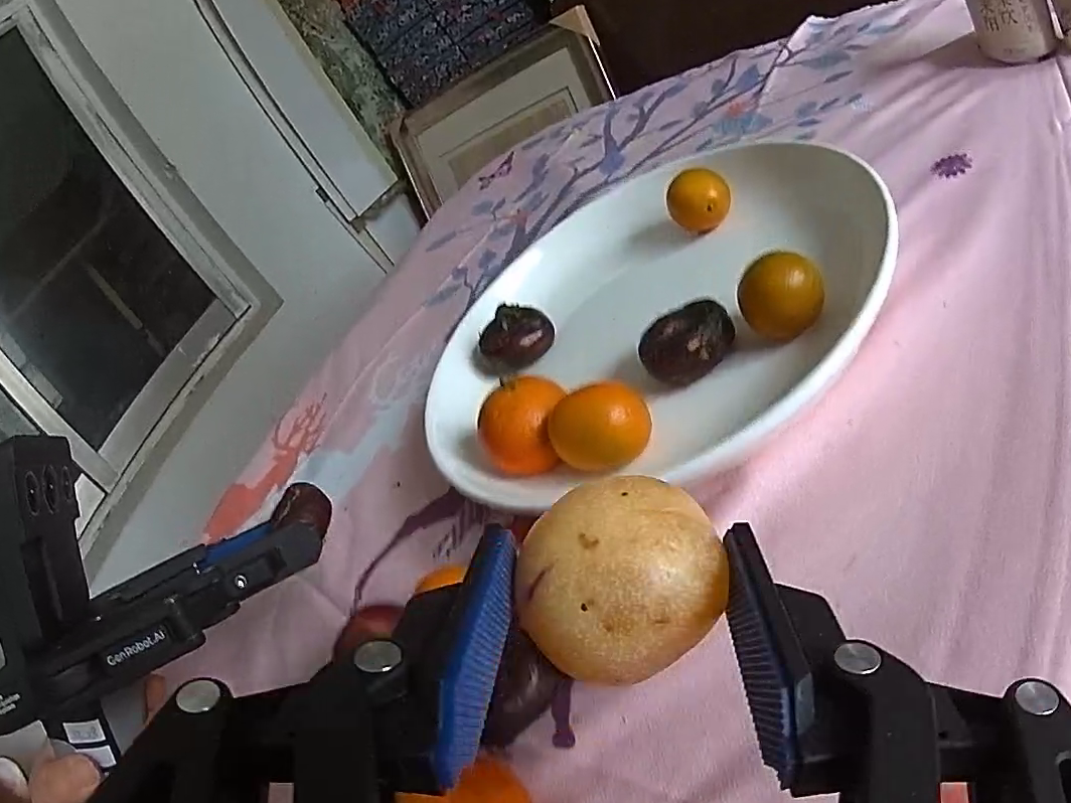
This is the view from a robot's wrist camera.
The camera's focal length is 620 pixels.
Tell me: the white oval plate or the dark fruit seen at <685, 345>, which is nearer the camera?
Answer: The dark fruit
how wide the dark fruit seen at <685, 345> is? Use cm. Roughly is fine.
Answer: About 4 centimeters
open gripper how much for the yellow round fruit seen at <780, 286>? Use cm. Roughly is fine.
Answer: About 4 centimeters
